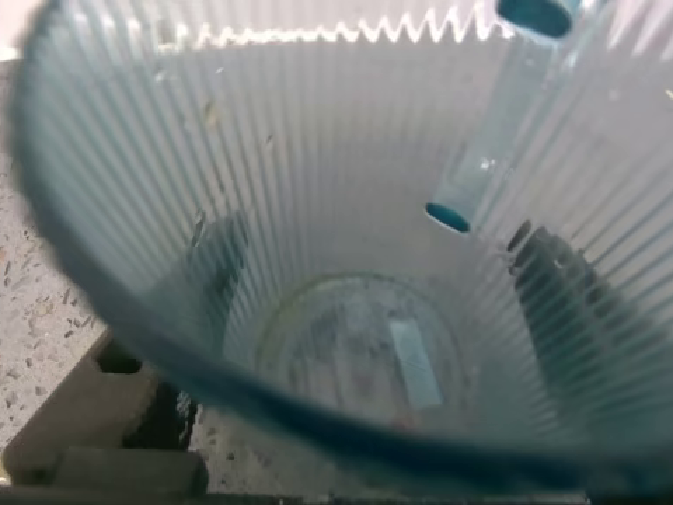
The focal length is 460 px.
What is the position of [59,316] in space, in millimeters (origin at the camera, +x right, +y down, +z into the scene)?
(-86, 20, 140)

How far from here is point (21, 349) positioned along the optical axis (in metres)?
0.13

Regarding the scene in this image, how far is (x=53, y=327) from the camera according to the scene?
13.8 centimetres

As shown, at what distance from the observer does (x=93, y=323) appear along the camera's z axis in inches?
5.44

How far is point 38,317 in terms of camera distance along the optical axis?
0.14 m

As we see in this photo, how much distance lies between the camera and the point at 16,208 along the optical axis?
15.9cm

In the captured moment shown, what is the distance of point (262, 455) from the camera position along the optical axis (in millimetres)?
123

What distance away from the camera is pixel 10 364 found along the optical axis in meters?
0.13

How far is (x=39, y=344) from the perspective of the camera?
0.444ft

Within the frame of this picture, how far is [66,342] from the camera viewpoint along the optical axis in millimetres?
136
